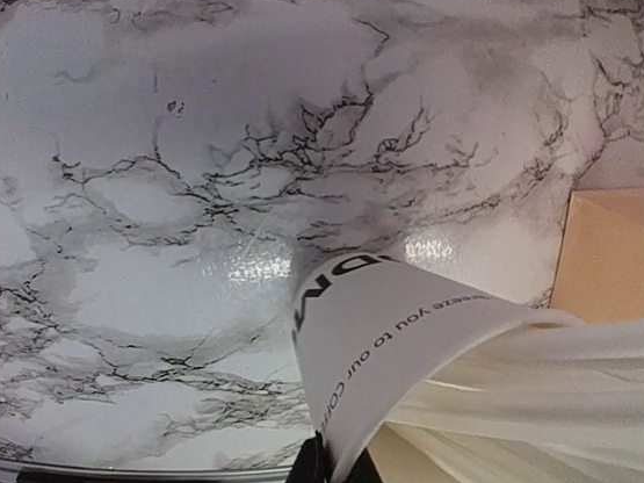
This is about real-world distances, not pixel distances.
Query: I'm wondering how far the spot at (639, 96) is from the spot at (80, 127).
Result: About 293 millimeters.
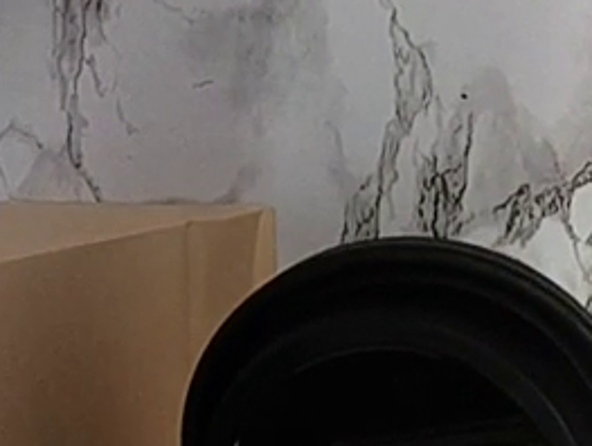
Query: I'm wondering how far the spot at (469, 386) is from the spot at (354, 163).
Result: About 133 millimeters.
